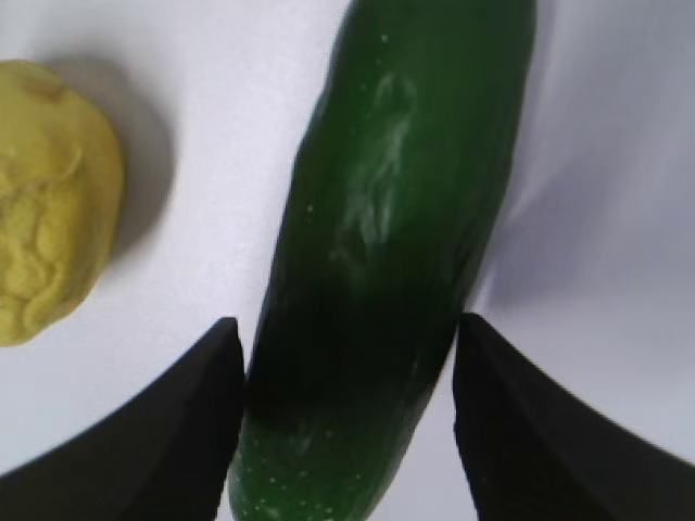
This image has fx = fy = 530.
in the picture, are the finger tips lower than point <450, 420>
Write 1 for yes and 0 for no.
0

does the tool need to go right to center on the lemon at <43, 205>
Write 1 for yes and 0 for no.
0

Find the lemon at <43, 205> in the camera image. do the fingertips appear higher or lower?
lower

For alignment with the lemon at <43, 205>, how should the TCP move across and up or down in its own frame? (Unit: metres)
0.062 m left; 0.034 m up

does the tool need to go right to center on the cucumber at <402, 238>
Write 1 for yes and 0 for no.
1

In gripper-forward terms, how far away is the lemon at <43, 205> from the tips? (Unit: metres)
0.006 m

